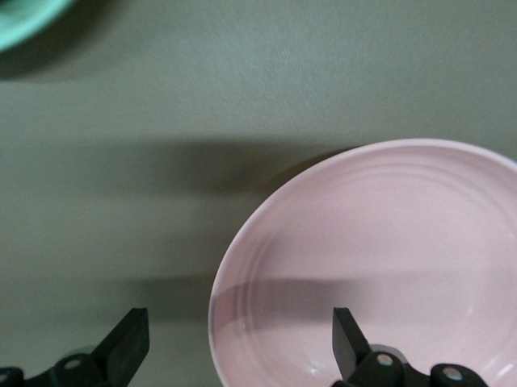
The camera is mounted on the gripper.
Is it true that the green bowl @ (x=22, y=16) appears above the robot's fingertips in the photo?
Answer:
Yep.
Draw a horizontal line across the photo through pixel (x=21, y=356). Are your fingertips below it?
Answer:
Nope.
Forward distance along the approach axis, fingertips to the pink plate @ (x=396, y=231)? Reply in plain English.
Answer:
The fingertips would draw even with the pink plate @ (x=396, y=231) after a forward move of 1.0 cm.
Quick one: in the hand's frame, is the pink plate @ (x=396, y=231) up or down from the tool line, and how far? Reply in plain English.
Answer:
For the arm to point straight at the pink plate @ (x=396, y=231), its up/down shift in the end effector's frame is 4.3 cm up.
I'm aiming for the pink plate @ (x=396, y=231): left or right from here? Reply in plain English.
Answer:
The lateral correction needed for the pink plate @ (x=396, y=231) is to the right.
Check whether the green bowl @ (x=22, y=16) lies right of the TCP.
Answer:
Nope.
